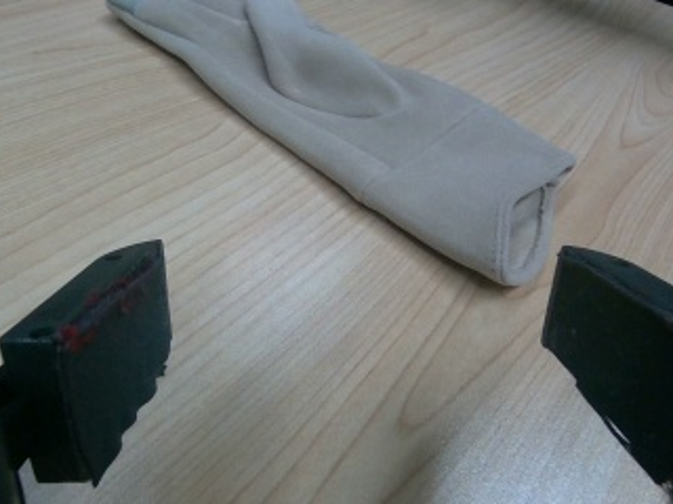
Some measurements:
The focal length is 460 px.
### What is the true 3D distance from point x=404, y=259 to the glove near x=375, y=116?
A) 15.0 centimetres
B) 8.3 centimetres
B

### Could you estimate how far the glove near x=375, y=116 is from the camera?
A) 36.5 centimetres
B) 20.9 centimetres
B

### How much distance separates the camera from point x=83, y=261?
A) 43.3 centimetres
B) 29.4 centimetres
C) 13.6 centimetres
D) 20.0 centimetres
C

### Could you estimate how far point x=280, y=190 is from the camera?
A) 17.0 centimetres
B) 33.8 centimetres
A

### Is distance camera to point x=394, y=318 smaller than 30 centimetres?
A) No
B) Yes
B

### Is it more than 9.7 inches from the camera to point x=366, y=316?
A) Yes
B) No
B

